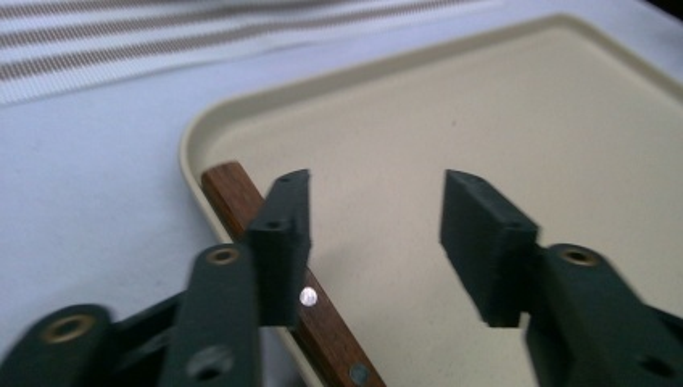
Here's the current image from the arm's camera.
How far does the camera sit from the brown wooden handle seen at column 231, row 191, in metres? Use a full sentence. Measured from the camera, the brown wooden handle seen at column 231, row 191 is 0.128 m away.
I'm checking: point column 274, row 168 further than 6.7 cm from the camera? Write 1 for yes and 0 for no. 1
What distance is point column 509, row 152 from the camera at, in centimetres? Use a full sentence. The z-distance from the camera to point column 509, row 152 is 20.5 cm.
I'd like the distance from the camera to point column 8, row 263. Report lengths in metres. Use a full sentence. In camera coordinates, point column 8, row 263 has a depth of 0.110 m.
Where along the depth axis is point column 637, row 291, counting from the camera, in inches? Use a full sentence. Measured from the camera, point column 637, row 291 is 6.8 in away.
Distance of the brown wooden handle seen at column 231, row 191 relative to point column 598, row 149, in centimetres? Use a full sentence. The 3D distance between point column 598, row 149 and the brown wooden handle seen at column 231, row 191 comes to 23.6 cm.
